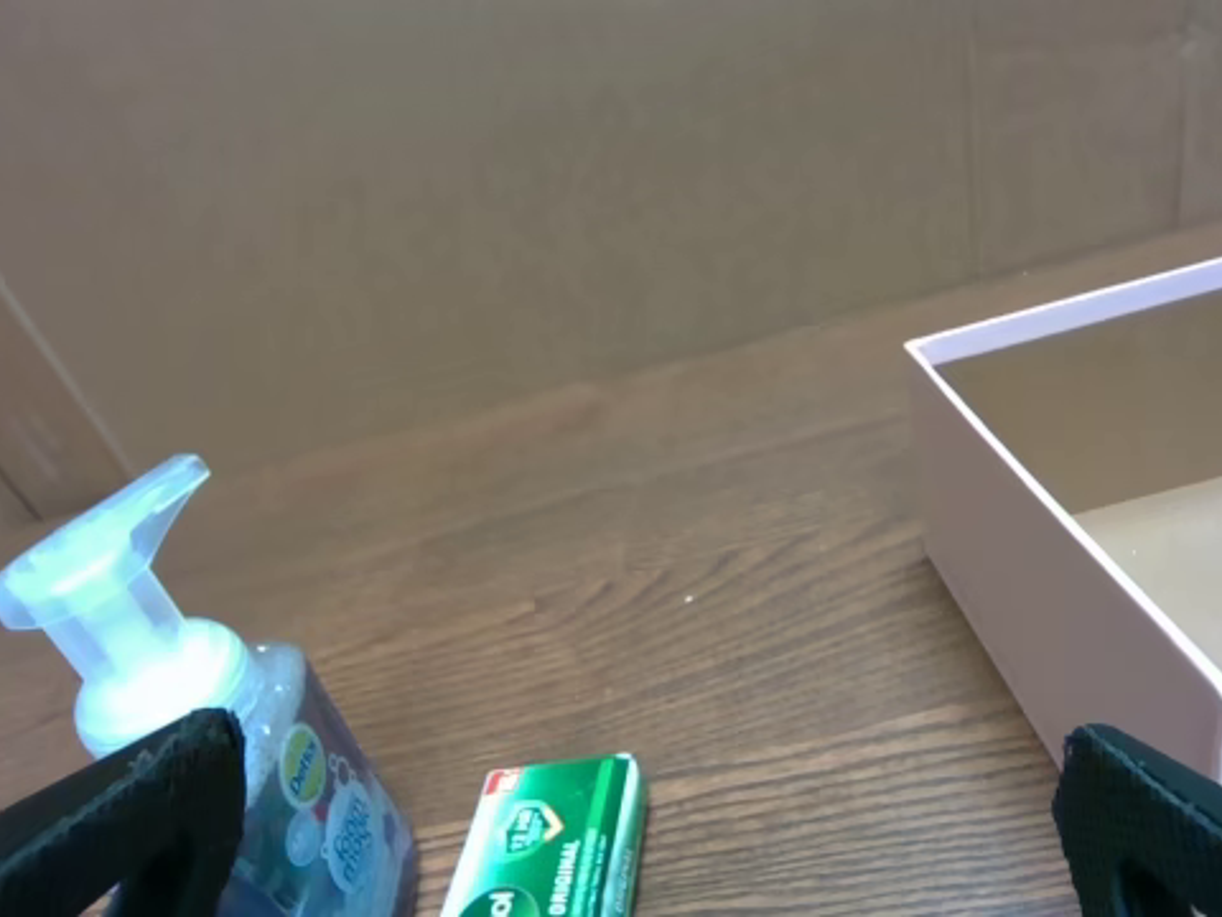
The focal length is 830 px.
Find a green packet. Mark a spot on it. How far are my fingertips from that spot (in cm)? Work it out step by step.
Where the fingertips would meet: at (652, 753), depth ≈ 9.5 cm
Green packet: at (551, 841), depth ≈ 25.5 cm
Forward = object depth − fingertip depth = 25.5 − 9.5 = 16.0 cm
Right of the fingertips ≈ -3.3 cm
Down from the fingertips ≈ 8.4 cm
Straight-line distance = √(forward² + right² + down²) = √(16.0² + (-3.3)² + 8.4²) = 18.4 cm
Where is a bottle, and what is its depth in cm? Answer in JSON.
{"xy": [161, 663], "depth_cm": 20.3}
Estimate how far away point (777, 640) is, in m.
0.344
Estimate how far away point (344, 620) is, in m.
0.435
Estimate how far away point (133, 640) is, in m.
0.198
